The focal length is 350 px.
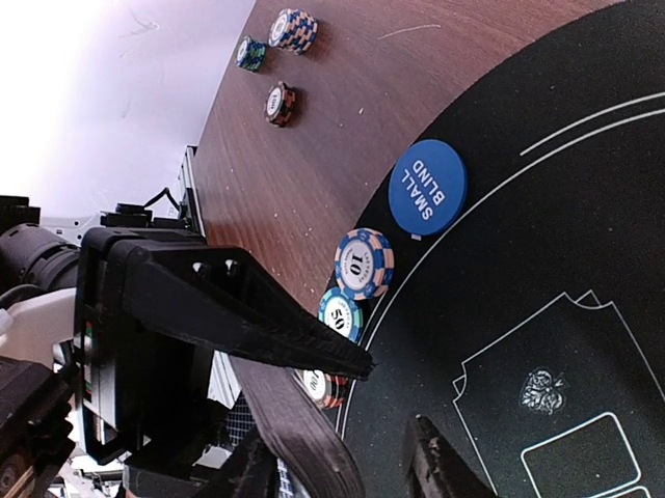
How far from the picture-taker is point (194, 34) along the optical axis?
1.570 feet

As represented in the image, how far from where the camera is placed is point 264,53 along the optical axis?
368mm

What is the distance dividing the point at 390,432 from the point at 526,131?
17.1 centimetres

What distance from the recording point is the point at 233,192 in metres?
0.400

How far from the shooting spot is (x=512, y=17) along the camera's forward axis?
0.133m

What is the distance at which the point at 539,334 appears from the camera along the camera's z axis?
12.2cm

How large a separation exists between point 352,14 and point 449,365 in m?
0.257

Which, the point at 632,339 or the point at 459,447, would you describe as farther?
the point at 459,447

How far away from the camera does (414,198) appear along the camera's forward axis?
175 millimetres

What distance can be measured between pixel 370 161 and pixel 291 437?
17.2 centimetres

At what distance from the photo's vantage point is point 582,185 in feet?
0.364

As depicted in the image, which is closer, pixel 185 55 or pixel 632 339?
pixel 632 339

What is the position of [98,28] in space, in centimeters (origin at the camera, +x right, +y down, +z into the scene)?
(-38.1, -34.6, 39.5)

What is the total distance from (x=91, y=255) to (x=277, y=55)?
316 millimetres

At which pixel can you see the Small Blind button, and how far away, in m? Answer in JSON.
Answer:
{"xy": [427, 187], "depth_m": 0.169}

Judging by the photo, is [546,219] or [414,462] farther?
[546,219]

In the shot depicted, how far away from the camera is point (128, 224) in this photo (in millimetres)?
408

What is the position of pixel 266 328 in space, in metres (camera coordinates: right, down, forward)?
(-0.021, 0.024, 0.101)
